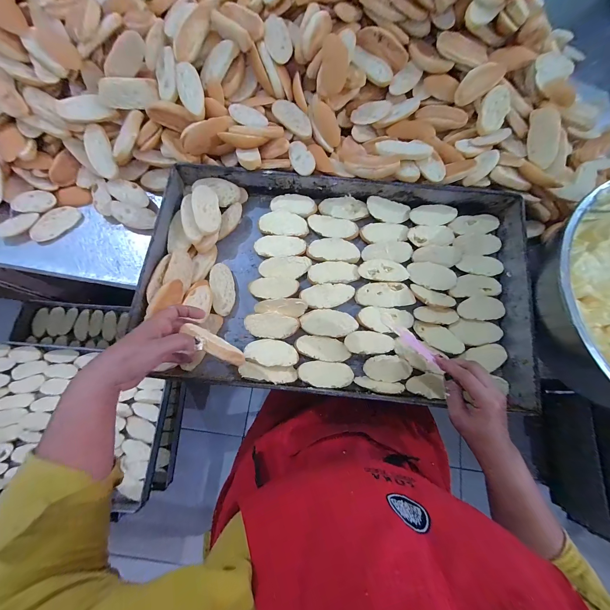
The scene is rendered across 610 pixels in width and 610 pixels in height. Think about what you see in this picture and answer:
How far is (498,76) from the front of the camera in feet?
1.581

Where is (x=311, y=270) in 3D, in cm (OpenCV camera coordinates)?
(1.1, -6.2, 47.0)

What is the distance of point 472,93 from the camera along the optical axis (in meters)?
0.495

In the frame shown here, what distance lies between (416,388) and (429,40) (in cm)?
65.4

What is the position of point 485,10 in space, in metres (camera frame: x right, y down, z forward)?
(0.317, -0.517, 0.465)

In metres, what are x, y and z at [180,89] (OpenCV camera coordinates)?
(-0.215, -0.373, 0.460)

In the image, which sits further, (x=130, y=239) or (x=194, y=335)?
(x=130, y=239)

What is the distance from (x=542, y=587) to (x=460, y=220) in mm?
494

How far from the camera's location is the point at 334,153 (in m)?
0.496

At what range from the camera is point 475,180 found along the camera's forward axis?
1.481 ft

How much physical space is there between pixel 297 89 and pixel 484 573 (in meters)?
0.663

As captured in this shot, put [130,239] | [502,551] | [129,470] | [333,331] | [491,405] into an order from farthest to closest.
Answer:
[129,470] → [130,239] → [333,331] → [491,405] → [502,551]

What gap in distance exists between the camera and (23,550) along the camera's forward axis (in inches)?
8.80

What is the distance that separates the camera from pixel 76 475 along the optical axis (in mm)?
255

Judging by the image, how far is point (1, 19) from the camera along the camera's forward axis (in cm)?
42.8

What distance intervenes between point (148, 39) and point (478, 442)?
816 millimetres

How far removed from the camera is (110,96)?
461mm

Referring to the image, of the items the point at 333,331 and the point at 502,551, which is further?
the point at 333,331

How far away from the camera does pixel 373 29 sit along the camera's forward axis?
1.544 ft

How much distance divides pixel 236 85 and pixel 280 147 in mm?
159

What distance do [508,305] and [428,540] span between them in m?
0.401

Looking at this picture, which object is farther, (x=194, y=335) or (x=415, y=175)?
(x=415, y=175)

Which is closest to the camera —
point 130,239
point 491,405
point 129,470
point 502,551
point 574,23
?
point 502,551
